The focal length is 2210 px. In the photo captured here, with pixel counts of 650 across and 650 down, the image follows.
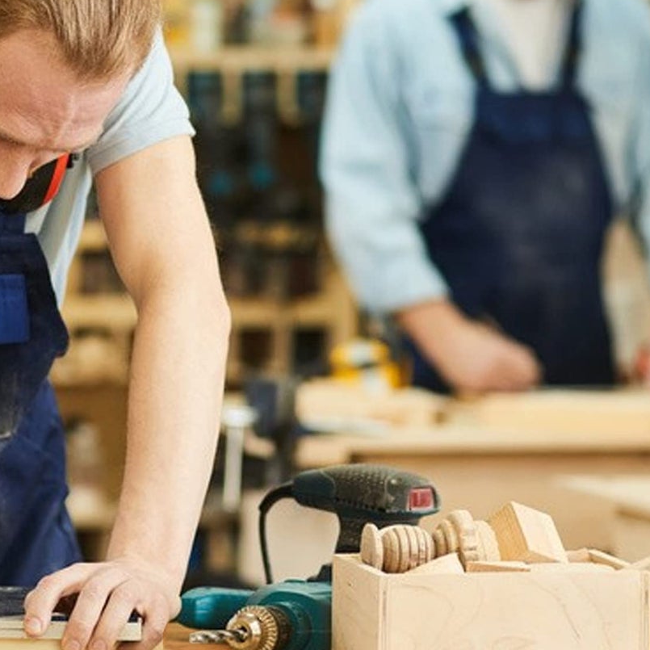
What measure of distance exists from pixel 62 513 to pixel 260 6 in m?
3.88

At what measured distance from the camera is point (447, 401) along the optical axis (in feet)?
15.4

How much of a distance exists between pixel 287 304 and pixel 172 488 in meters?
4.10

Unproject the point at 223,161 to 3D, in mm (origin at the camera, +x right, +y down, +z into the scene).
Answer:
(-284, -455, 6160)

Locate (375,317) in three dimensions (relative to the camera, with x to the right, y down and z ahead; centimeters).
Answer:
(12, -2, 518)

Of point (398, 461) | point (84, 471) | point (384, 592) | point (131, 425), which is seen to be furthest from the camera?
point (84, 471)

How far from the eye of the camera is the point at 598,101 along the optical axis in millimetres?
5134

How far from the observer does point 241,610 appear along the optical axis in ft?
7.01

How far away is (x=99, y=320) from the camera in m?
6.15

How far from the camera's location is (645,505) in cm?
339

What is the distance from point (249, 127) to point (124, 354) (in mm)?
730

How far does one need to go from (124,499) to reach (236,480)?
1.71 metres

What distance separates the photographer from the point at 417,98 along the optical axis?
5053 mm

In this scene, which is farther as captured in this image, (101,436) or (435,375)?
(101,436)

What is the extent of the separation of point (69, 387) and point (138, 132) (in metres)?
3.93

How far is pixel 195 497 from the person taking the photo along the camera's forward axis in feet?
7.39

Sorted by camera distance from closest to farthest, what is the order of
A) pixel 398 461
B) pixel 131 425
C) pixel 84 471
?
1. pixel 131 425
2. pixel 398 461
3. pixel 84 471

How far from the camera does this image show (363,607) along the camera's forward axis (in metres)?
1.95

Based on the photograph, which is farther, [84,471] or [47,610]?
[84,471]

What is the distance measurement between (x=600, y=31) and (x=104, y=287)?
5.71 ft

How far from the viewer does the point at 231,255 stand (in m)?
6.23

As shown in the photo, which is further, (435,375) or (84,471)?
(84,471)

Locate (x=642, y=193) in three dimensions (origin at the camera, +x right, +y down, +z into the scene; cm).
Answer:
(76, -31, 527)
